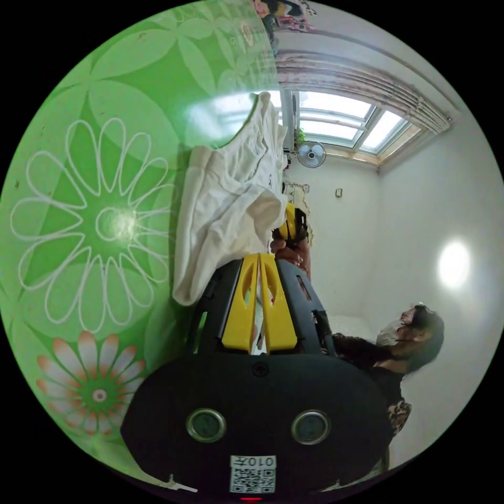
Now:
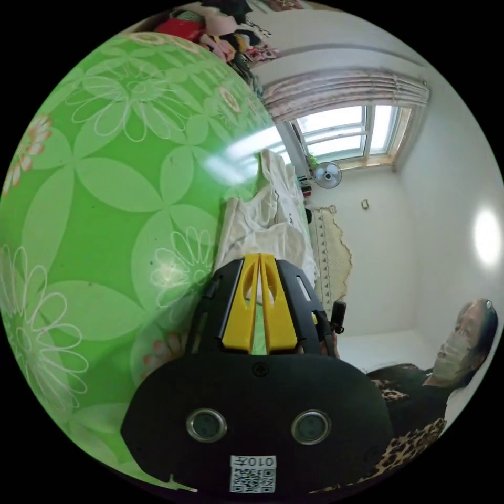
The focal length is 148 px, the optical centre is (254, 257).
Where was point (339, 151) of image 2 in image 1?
[330, 136]
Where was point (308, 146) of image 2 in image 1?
[301, 121]
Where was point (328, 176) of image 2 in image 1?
[312, 155]
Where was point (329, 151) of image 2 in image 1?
[320, 133]
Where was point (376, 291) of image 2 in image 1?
[329, 275]
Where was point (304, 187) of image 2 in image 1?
hidden
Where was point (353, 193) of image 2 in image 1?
[330, 179]
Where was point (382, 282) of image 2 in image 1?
[337, 268]
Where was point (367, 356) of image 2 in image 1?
hidden
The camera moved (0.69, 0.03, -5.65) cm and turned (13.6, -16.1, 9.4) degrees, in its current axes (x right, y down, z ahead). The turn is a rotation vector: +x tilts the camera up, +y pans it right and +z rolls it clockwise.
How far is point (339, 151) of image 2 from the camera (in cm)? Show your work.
In image 1: (330, 136)
Lens distortion: too large to triangulate
Depth by eye ≈ 191.4 cm
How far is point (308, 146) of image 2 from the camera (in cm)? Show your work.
In image 1: (301, 121)
Lens distortion: too large to triangulate
Depth by eye ≈ 181.1 cm
